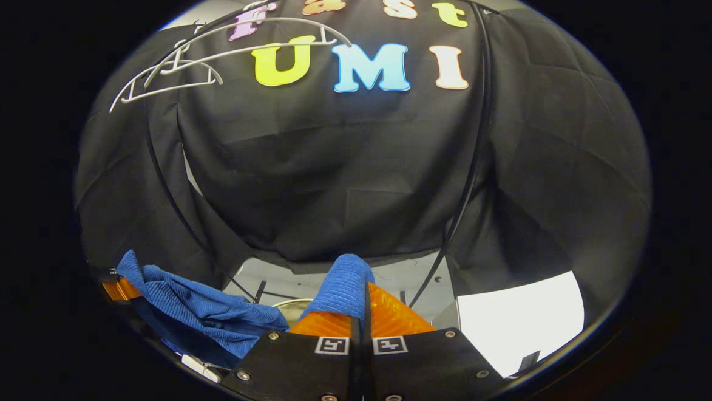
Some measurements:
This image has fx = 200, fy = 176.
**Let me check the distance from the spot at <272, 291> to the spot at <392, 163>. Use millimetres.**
1070 millimetres.

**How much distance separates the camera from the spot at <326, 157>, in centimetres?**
90.0 centimetres.

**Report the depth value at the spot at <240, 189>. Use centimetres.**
94.7 centimetres.

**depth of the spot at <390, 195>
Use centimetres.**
98.6 centimetres.

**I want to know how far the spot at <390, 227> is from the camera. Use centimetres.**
107.7 centimetres.

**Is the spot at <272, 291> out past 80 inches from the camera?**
No.

